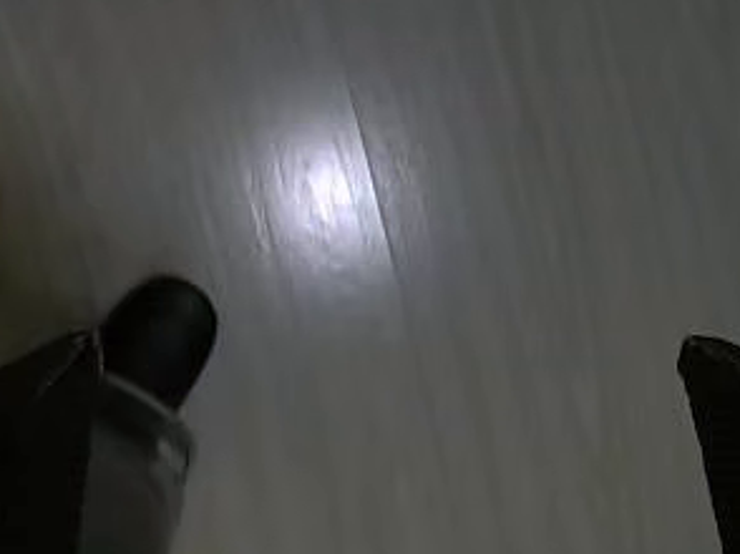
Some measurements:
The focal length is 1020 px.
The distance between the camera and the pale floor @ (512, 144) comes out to 24.8 inches.
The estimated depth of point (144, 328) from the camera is 22.1 inches.
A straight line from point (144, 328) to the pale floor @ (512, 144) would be 9.7 inches long.
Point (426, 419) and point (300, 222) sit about 5.7 inches from each other.
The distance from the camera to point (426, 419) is 25.2 inches.
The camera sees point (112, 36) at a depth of 23.1 inches.
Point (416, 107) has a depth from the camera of 24.4 inches.
